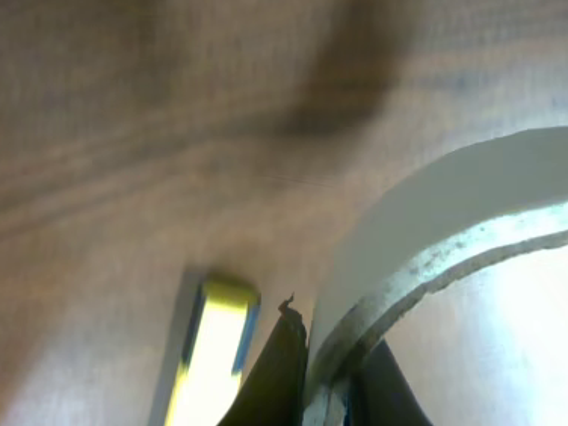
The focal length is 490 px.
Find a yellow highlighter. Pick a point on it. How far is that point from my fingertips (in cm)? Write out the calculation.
Where the fingertips would meet: at (328, 335), depth ≈ 9.5 cm
Yellow highlighter: at (228, 301), depth ≈ 17.9 cm
Forward = object depth - fingertip depth = 17.9 - 9.5 = 8.4 cm
Right of the fingertips ≈ -3.7 cm
Down from the fingertips ≈ 1.8 cm
Distance = sqrt(forward^2 + right^2 + down^2) = sqrt(8.4^2 + (-3.7)^2 + 1.8^2) = 9.4 cm
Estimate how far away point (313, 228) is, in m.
0.184
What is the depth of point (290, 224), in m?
0.183
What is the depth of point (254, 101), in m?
0.169
